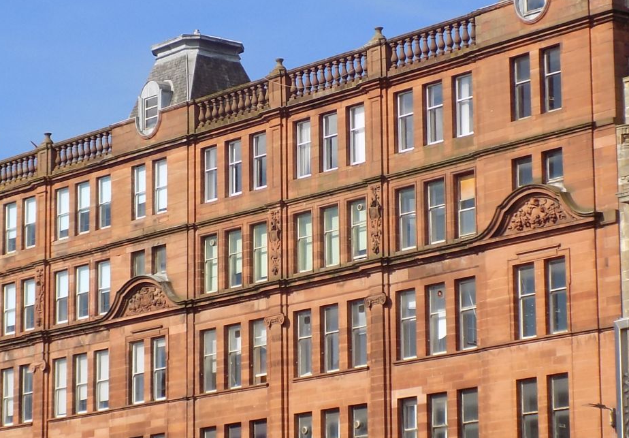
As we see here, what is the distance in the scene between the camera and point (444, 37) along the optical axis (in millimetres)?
63845

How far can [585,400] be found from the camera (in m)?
57.5

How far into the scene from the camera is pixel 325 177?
66972 mm

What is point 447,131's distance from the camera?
63325mm

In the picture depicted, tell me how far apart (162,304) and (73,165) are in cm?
802

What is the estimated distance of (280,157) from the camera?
68391 millimetres

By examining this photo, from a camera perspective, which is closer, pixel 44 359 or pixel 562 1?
pixel 562 1

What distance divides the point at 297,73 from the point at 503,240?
1171cm

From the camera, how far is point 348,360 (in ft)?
216

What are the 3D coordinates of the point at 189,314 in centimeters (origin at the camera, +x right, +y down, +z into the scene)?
(-451, 344, 7128)

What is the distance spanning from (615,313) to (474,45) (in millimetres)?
10490

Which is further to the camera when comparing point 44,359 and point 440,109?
point 44,359

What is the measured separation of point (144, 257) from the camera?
7360 centimetres

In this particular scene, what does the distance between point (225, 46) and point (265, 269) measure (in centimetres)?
1112

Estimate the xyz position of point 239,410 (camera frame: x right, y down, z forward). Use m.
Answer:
(-2.61, 6.69, 69.05)

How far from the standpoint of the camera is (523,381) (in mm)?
59752

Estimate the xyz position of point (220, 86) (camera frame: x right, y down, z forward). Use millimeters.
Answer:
(-3541, -4993, 74916)

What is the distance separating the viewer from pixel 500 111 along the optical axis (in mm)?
61375

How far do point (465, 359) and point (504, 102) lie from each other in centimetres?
806

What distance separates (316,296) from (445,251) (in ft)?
20.1
